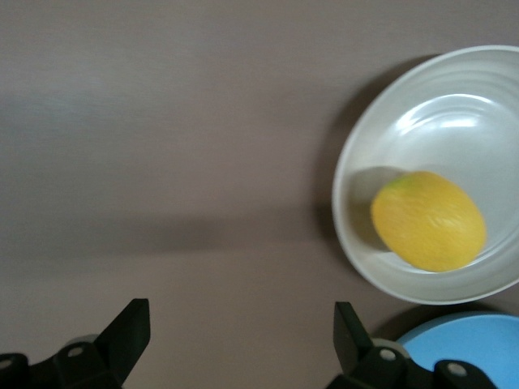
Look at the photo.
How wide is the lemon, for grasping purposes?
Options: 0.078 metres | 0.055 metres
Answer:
0.078 metres
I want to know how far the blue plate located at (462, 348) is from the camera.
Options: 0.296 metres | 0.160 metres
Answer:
0.296 metres
